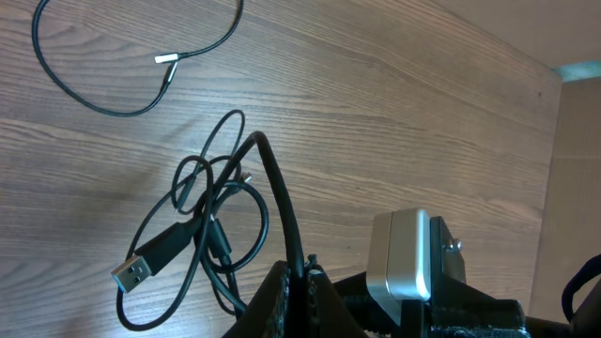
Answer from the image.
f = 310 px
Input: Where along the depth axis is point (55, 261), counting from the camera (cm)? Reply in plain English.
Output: Point (55, 261) has a depth from the camera of 36.6cm.
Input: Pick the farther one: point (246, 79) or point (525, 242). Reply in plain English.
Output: Comparing point (525, 242) and point (246, 79), the more distant object is point (525, 242).
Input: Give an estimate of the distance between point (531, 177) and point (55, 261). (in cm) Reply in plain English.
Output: Point (531, 177) and point (55, 261) are 102.4cm apart.
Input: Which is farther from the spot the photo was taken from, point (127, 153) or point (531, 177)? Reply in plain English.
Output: Between point (127, 153) and point (531, 177), the one lying at greater depth is point (531, 177).
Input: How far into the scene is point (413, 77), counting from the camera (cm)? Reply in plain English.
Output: The camera is separated from point (413, 77) by 60.3cm.
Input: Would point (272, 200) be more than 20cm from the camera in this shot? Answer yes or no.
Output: yes
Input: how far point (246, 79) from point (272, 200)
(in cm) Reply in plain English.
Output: Measured in 3D, the distance from point (246, 79) to point (272, 200) is 19.0cm.
